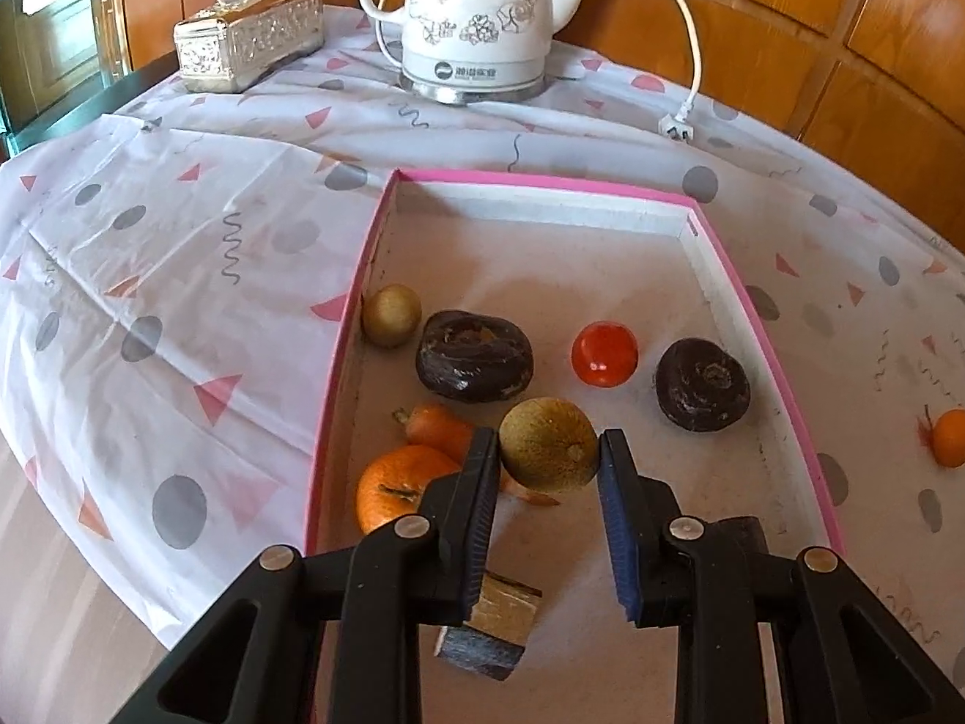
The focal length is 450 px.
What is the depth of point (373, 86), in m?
0.377
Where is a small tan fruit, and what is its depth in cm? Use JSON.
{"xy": [393, 315], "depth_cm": 17.8}
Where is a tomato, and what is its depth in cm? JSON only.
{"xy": [605, 353], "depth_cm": 18.5}
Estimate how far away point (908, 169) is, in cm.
39.2
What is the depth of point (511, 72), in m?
0.370
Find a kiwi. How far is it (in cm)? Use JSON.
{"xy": [549, 443], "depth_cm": 10.6}
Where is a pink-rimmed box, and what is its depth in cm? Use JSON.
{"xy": [350, 333], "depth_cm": 16.8}
